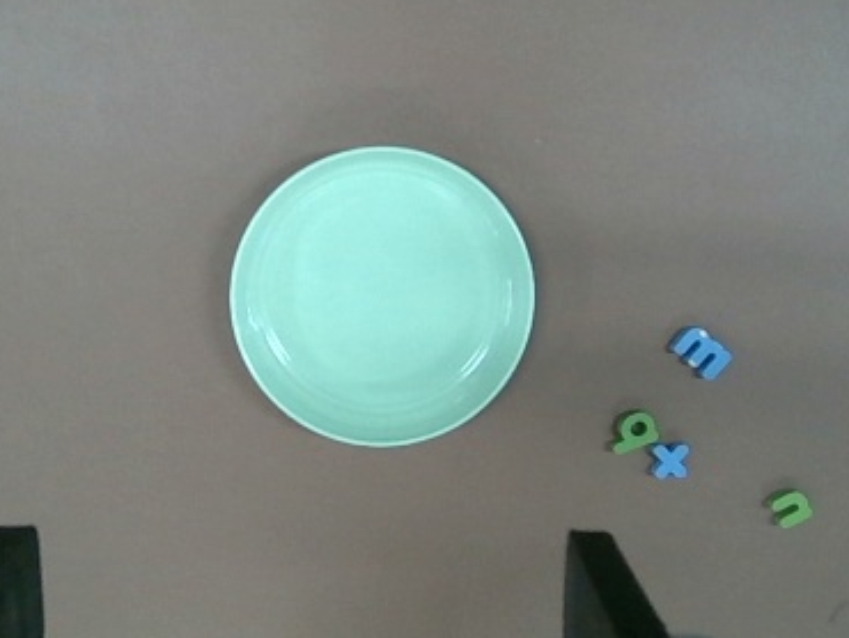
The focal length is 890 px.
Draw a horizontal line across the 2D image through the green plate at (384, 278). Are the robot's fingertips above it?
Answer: no
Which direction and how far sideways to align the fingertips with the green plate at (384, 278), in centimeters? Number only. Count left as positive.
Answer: -2.7
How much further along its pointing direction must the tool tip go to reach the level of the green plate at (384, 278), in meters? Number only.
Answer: 0.442
